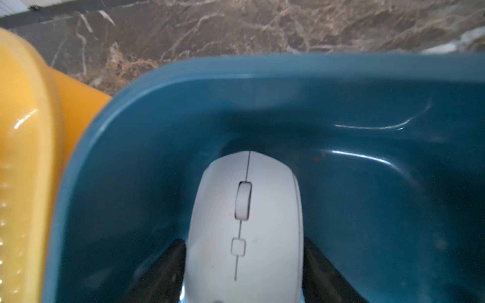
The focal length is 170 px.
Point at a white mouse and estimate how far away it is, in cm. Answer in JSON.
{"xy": [245, 260], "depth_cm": 7.3}
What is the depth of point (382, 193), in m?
0.09
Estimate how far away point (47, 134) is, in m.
0.06
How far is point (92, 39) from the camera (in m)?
0.14
